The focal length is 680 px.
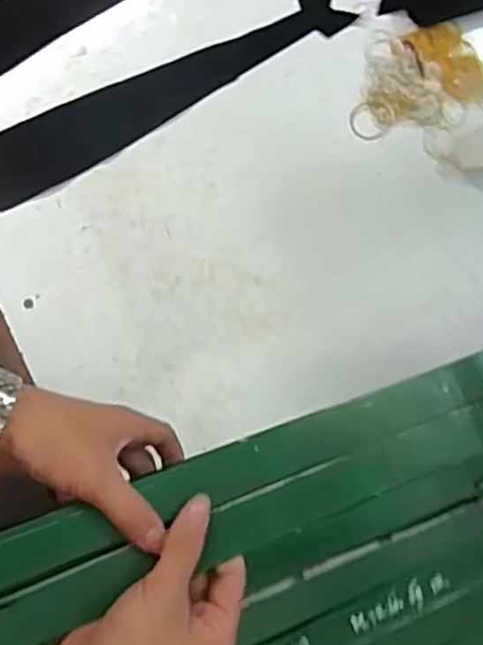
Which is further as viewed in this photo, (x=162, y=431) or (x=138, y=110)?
(x=138, y=110)

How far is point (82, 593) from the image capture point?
0.456 meters

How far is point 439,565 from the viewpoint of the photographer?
2.274 ft

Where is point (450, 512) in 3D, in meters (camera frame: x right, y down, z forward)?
(0.197, 0.173, 0.707)

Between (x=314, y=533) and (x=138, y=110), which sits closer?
(x=314, y=533)

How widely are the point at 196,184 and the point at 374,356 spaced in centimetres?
27.6

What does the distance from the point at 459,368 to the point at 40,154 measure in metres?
0.505

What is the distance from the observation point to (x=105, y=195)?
76.8cm

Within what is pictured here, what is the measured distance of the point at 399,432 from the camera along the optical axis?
0.522 m

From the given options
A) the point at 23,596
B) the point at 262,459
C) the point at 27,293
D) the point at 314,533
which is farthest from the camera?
the point at 27,293

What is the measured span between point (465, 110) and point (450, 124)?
3.1cm

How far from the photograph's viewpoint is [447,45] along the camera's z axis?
828 millimetres

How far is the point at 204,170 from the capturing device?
2.572ft

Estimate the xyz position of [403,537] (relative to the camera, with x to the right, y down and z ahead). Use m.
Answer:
(0.148, 0.192, 0.690)

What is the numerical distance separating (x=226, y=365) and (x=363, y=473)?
0.290 metres

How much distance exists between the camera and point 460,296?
0.790m

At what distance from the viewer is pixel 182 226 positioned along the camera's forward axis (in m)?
0.781

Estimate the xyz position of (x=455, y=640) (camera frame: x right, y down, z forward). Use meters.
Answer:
(0.188, 0.275, 0.687)

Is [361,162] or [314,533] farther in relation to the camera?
[361,162]

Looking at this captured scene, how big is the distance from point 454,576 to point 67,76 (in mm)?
663

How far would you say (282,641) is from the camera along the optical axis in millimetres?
655

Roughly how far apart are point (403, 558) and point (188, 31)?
609 mm

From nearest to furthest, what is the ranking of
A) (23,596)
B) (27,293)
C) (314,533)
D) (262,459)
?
(23,596) → (262,459) → (314,533) → (27,293)
